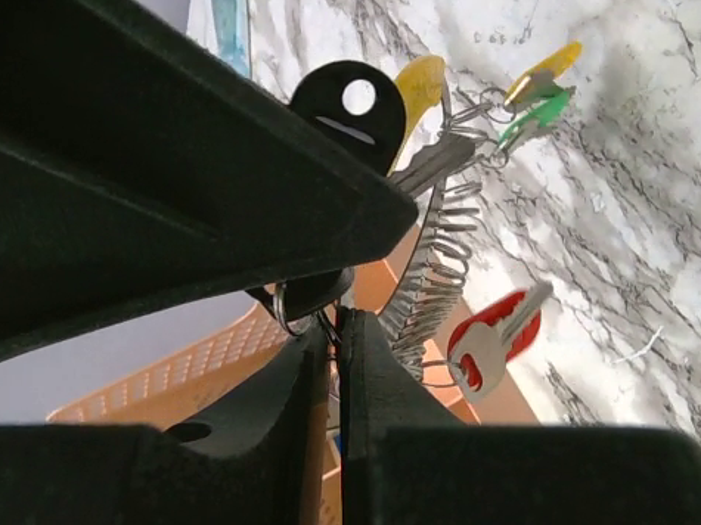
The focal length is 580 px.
Q: Find the depth of the point at (537, 47).
A: It's about 306 mm away.
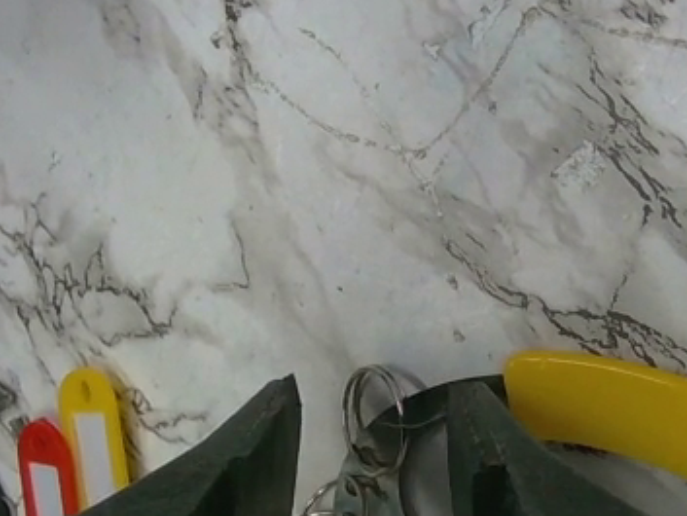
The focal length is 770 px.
Q: Find the depth of the point at (20, 368).
A: It's about 222 mm away.
